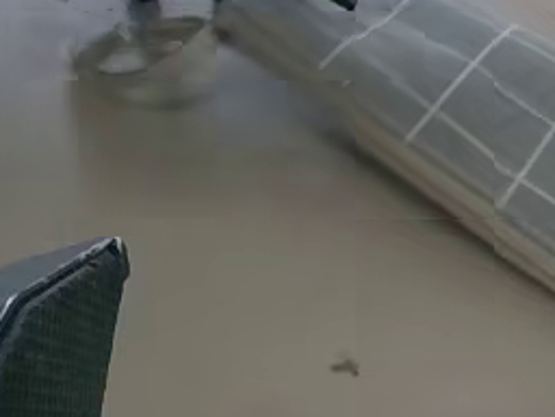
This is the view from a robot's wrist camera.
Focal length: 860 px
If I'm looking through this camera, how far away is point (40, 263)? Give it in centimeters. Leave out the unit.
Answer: 8.9
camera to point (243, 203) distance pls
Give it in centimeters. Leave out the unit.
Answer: 30.6
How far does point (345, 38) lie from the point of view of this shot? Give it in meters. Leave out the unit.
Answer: 0.335
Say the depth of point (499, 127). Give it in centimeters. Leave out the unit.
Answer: 32.3
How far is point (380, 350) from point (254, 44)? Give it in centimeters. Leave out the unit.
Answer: 13.3
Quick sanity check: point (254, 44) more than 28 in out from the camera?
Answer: no
